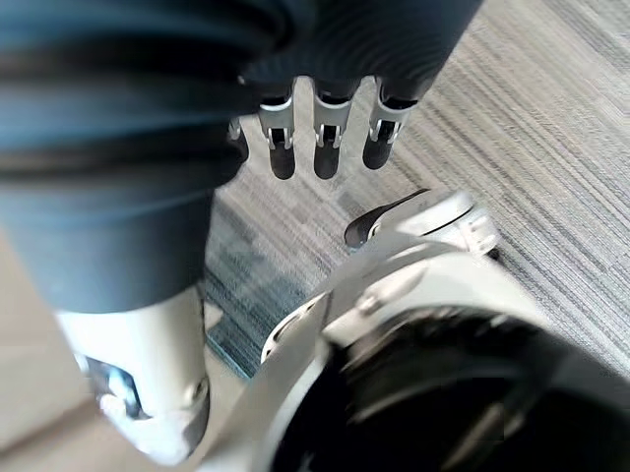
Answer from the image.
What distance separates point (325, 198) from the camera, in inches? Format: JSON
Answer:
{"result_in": 23.6}
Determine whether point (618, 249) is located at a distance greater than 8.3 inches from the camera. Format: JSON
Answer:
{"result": true}
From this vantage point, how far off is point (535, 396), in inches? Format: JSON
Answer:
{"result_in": 3.7}
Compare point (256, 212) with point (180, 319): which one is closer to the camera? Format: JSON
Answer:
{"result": "point (180, 319)"}
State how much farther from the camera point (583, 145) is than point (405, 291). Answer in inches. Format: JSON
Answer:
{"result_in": 16.1}
